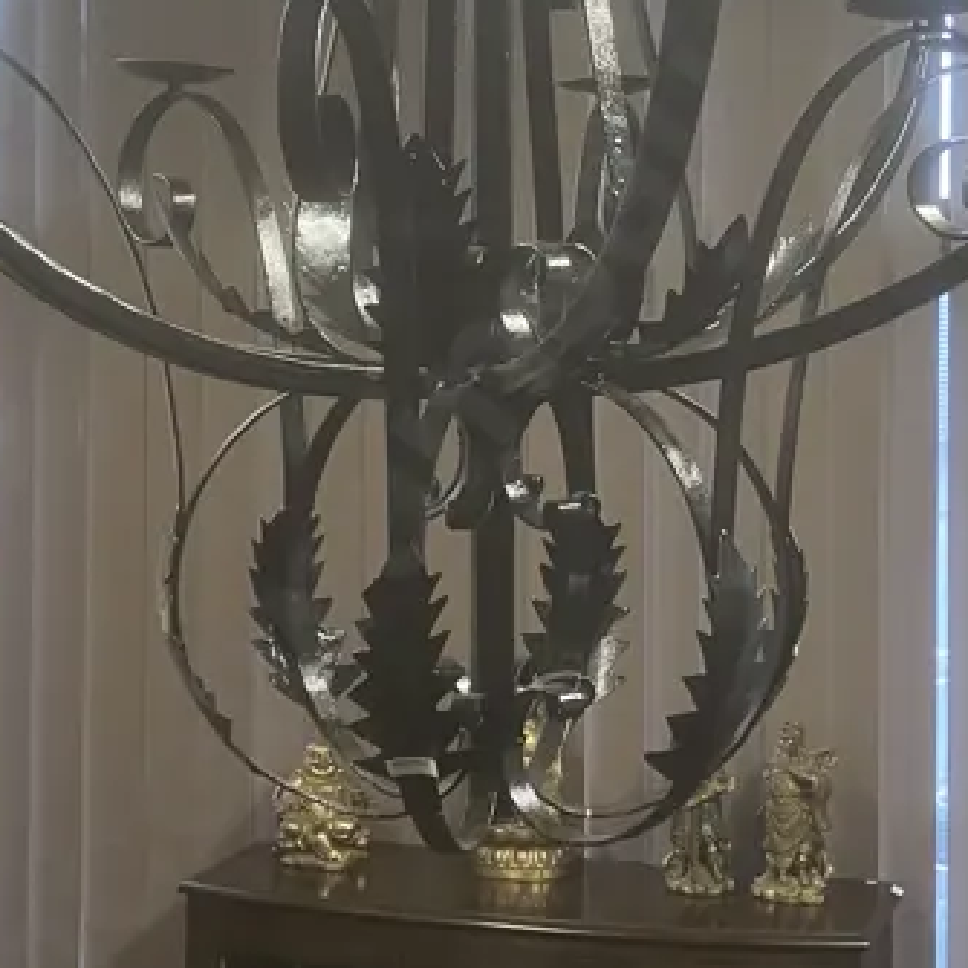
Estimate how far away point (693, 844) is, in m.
3.321
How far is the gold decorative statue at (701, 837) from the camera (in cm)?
335.9
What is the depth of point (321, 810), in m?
3.460
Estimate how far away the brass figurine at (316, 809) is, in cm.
350.7
